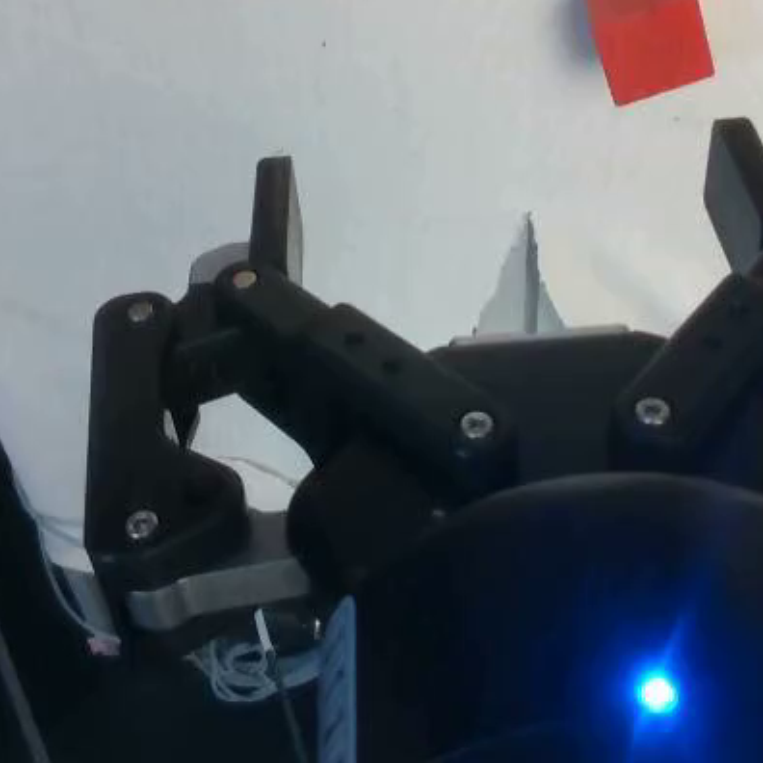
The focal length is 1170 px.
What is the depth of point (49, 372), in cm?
80.8
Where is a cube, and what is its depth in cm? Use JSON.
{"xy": [646, 20], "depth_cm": 54.2}
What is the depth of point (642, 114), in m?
0.64
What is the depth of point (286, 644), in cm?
108.7
